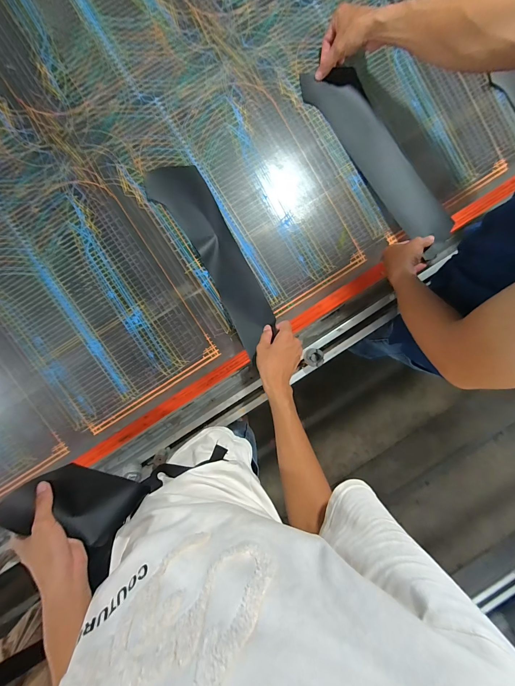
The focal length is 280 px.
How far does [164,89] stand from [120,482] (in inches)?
30.85

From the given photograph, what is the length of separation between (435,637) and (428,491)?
1.69m

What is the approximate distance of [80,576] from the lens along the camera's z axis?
0.37 m

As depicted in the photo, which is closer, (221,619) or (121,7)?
(221,619)

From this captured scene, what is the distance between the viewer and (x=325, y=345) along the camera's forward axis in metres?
0.63

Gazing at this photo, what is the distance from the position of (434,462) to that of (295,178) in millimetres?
1556

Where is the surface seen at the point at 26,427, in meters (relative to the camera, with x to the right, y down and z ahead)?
(-0.499, 0.183, 0.615)

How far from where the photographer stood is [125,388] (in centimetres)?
62.5

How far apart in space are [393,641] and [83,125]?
2.922 ft

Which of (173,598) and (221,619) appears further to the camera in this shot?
(173,598)

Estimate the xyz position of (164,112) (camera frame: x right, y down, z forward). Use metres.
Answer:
(-0.197, -0.490, 0.604)

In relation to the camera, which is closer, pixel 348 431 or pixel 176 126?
pixel 176 126

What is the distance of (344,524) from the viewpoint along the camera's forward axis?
1.018 ft

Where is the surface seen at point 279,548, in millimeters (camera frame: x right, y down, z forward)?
(22, 206, 285)

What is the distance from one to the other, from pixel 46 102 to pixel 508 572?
152.0 cm

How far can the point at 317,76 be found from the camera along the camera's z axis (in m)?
0.61

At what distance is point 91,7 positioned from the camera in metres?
0.59

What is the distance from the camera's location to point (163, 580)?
307 mm

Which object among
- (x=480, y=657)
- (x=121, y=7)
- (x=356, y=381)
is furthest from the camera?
(x=356, y=381)

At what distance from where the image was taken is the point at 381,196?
0.63 m

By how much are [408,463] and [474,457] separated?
39.2 cm

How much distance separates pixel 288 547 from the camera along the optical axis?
0.28 metres

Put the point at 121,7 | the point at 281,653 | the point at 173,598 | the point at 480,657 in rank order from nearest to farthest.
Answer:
the point at 480,657, the point at 281,653, the point at 173,598, the point at 121,7
